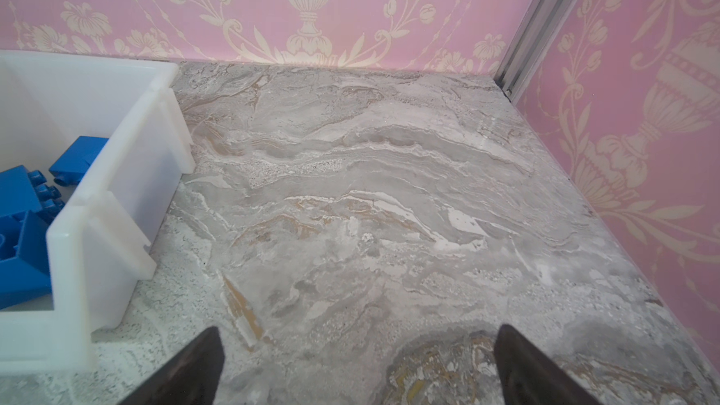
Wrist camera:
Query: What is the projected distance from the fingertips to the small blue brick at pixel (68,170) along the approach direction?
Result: 130 mm
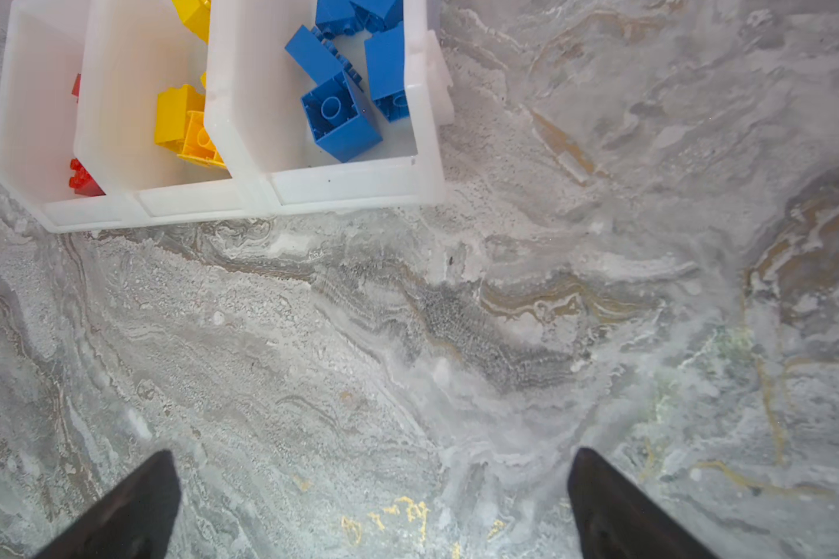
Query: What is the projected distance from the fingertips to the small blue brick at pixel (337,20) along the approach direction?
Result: 245 mm
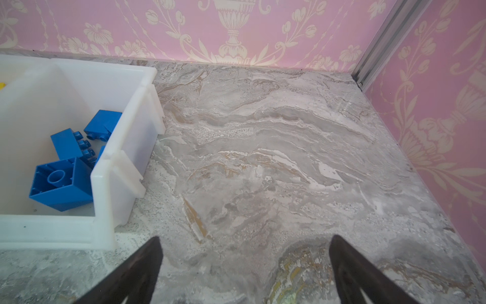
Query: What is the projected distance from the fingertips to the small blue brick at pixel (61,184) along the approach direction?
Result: 70 mm
